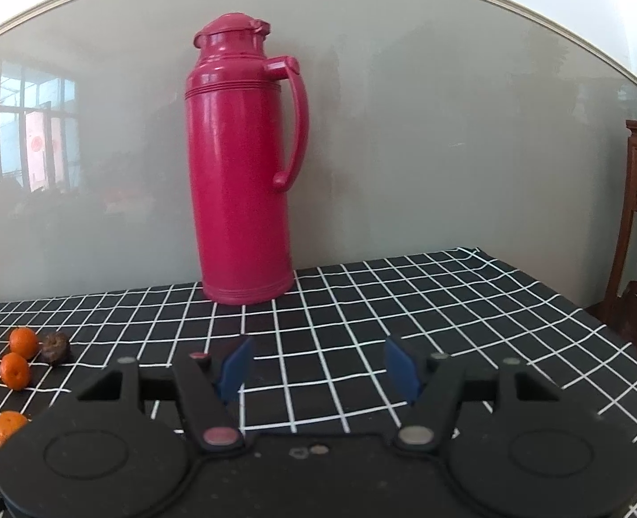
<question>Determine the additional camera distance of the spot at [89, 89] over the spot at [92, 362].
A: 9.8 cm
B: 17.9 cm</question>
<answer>A: 9.8 cm</answer>
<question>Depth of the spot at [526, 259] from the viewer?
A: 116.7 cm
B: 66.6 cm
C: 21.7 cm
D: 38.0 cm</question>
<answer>B: 66.6 cm</answer>
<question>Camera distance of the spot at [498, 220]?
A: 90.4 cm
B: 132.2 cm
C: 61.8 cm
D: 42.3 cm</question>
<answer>C: 61.8 cm</answer>
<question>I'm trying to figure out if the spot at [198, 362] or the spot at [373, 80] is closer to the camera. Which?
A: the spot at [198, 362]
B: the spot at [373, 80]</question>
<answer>A: the spot at [198, 362]</answer>
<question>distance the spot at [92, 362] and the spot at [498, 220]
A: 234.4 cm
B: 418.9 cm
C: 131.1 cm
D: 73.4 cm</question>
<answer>D: 73.4 cm</answer>
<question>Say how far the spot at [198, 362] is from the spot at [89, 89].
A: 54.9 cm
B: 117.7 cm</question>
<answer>A: 54.9 cm</answer>
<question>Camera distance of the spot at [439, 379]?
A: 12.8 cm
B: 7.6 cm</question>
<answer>B: 7.6 cm</answer>
